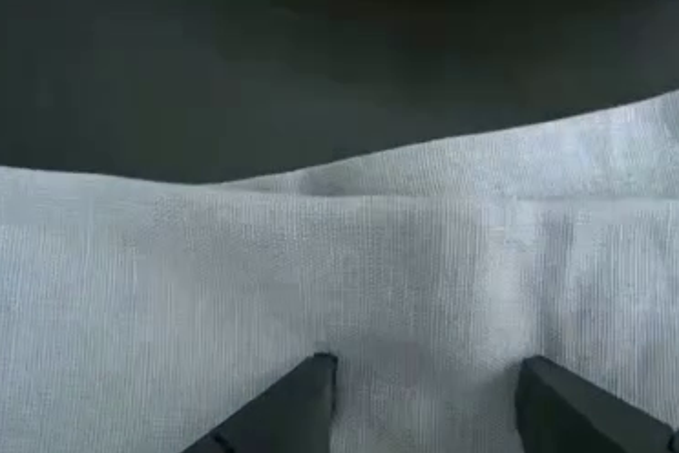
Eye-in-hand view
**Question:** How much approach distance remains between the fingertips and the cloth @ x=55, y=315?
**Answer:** Still 0.007 metres.

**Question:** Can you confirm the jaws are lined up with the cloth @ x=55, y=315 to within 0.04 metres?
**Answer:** Nope

